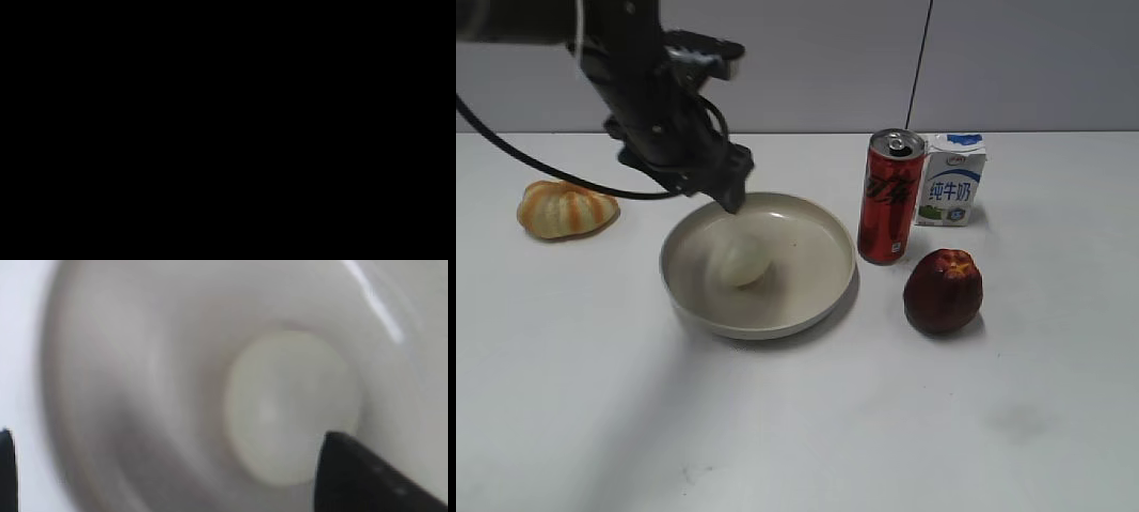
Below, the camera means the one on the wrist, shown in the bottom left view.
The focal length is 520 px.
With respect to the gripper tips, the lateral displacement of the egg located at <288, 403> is 54mm to the right.
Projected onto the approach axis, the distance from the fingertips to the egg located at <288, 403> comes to 99mm.
